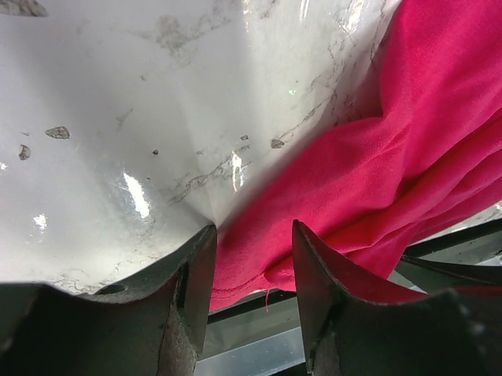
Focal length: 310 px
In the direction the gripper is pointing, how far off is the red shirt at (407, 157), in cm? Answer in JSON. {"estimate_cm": 2.3}
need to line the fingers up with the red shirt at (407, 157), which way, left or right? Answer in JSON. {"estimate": "right"}
